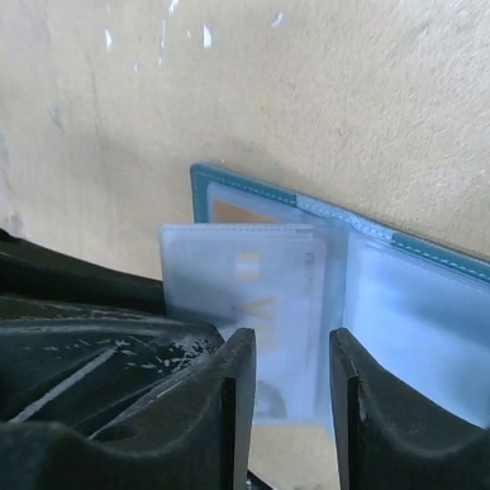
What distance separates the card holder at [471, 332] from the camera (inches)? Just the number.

6

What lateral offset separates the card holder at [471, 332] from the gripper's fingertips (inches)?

right by 2

